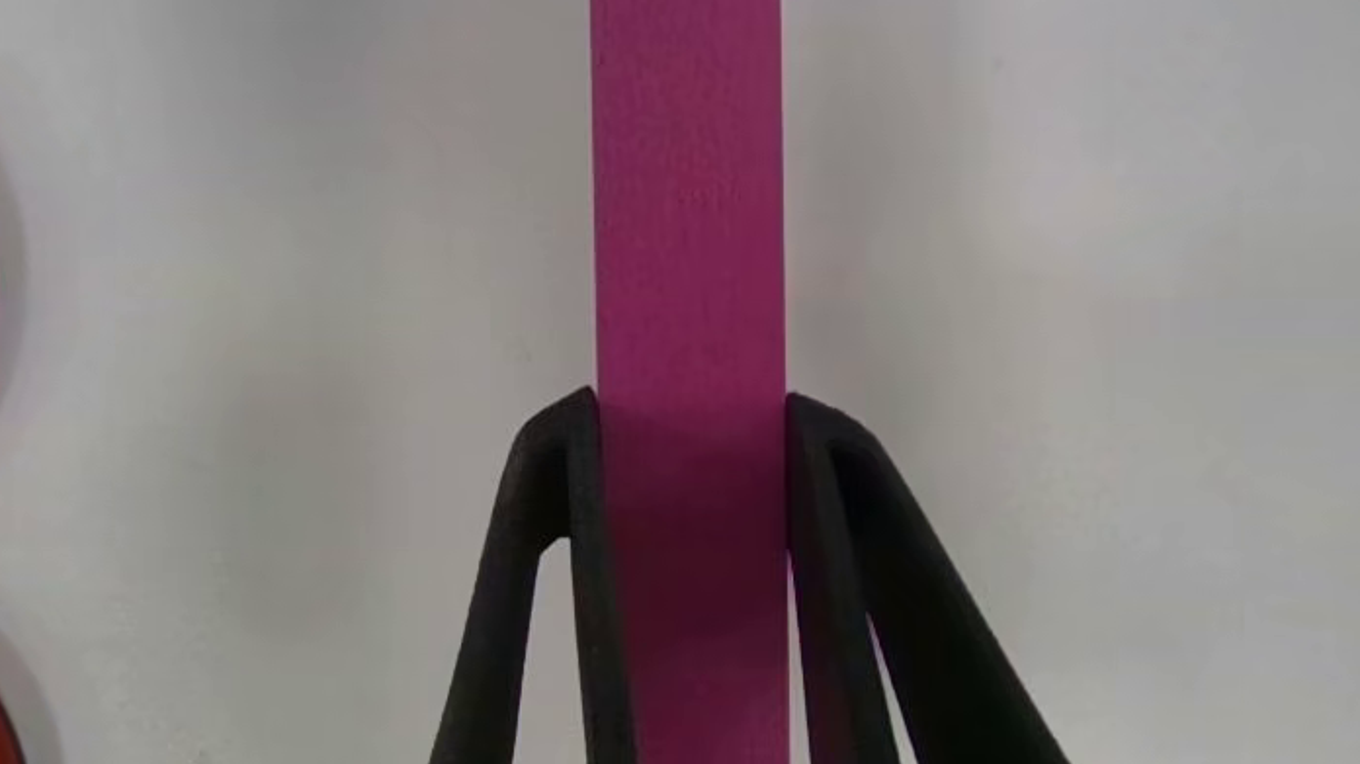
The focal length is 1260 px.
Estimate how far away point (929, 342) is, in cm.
17.5
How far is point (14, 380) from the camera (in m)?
0.172
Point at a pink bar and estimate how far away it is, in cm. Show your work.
Location: (680, 641)
Opposite edges: (600, 397), (784, 394)
Apparent size = √((784 − 600)² + (397 − 394)²) = 184 px
Actual size ≈ 1.8 cm
Distance from the camera = focal length × actual size / apparent size = 1260 × 1.8 / 184 = 12.3 cm
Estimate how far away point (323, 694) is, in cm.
17.5
